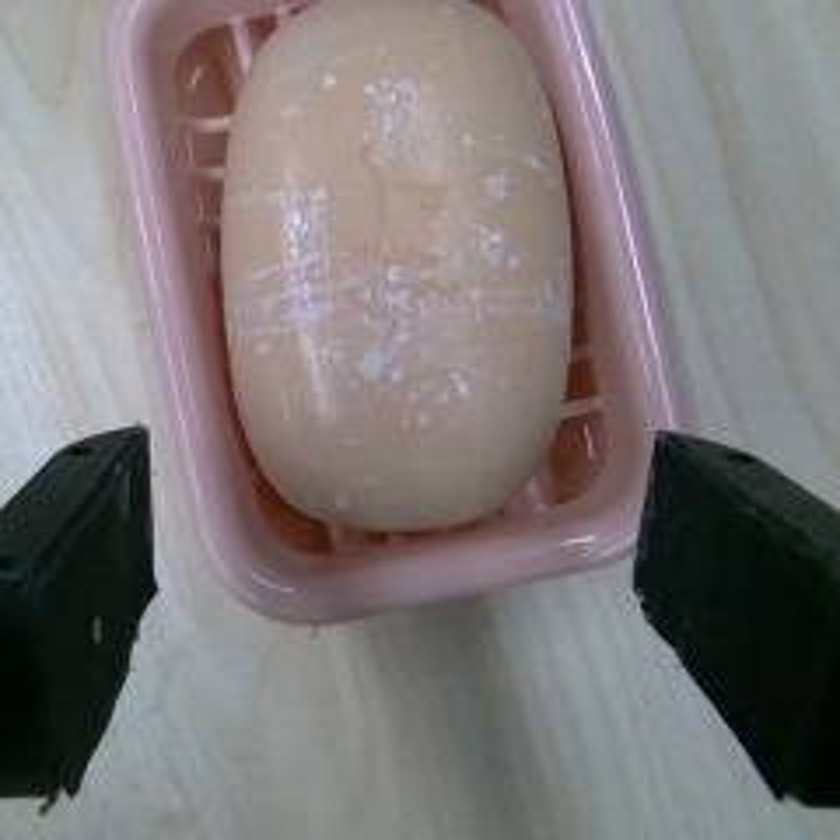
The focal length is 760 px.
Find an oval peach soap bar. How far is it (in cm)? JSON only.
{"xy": [397, 201], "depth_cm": 11.6}
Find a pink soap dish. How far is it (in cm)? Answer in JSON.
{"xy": [313, 572], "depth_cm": 12.5}
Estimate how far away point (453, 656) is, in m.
0.157
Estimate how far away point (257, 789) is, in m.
0.157
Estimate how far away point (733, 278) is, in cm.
15.8
